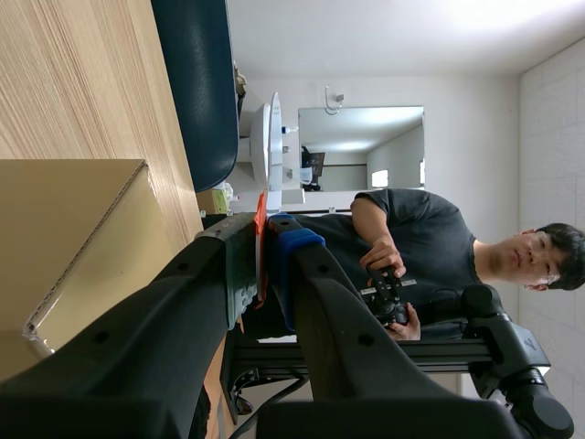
Measure how far the spot at pixel (205, 136) and the spot at pixel (75, 192) are from each other. Measure in centimetres. No need to be exact. Tell me briefly.
=> approx 46 cm
Measure how far the spot at pixel (569, 205) and the spot at pixel (564, 52) are from each other. Measure in centimetres. No need to be exact. Tell me briefly.
=> approx 93 cm
Measure how far the spot at pixel (42, 257) and the spot at pixel (133, 276) are from each other. Measure in centimetres. No need to be exact. Tell me briefly.
=> approx 4 cm
For this image, determine the depth of the spot at pixel (133, 276). Measure in centimetres. No need to be exact. Tell me briefly.
=> Roughly 16 cm from the viewpoint.
